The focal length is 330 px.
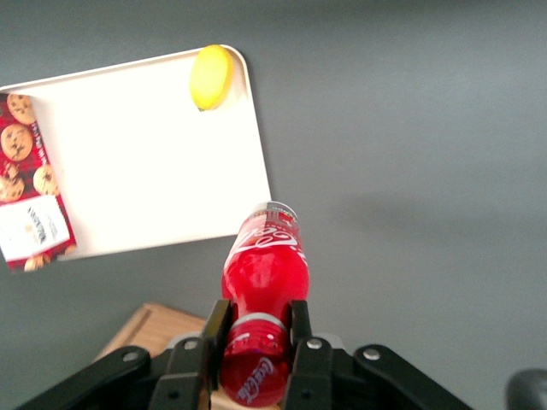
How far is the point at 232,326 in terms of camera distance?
0.130m

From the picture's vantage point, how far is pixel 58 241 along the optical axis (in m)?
0.473

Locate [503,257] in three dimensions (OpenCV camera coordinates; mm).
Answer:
(339, 78, 489)

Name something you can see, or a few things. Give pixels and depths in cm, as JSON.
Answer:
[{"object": "bottle", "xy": [264, 269], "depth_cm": 15.7}]

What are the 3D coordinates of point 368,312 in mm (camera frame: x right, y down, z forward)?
(144, 168, 516)

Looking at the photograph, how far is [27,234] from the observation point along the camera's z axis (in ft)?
1.452

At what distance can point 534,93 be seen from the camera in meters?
0.432

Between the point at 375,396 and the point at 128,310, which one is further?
the point at 128,310

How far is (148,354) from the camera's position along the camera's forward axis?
4.17 inches

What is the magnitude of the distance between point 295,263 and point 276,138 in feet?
1.028

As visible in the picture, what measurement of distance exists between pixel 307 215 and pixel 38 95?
0.411m

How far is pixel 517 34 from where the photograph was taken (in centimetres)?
41.6

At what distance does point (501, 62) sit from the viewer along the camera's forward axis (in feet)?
1.392

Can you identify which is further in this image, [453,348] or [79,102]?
[453,348]

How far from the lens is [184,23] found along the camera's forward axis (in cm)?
42.4

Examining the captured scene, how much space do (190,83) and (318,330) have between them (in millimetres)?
410

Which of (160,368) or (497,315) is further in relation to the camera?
(497,315)

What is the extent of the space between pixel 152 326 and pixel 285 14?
470 millimetres
